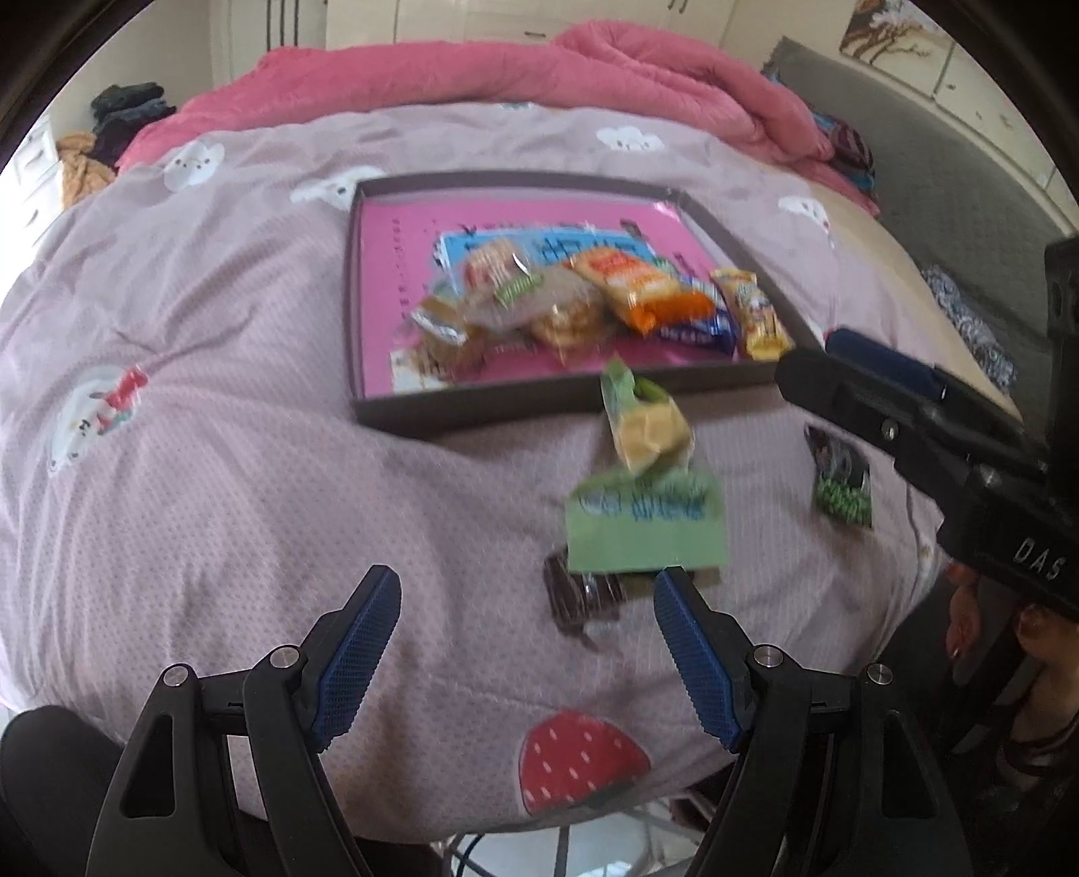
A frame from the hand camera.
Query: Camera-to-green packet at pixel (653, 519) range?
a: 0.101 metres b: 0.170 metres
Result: b
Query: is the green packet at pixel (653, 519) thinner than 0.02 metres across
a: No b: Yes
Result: a
